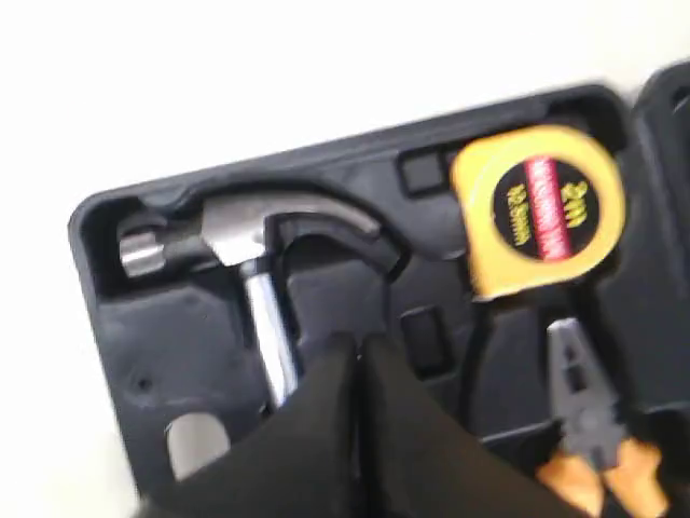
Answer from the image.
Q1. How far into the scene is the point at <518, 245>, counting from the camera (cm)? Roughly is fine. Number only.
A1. 19

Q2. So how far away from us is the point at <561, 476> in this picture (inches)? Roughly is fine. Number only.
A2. 8

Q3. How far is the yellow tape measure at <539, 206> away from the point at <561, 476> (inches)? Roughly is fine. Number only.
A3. 4

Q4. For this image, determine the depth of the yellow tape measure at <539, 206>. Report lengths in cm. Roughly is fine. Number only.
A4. 19

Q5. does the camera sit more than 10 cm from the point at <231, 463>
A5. No

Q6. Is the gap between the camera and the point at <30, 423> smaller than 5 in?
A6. No

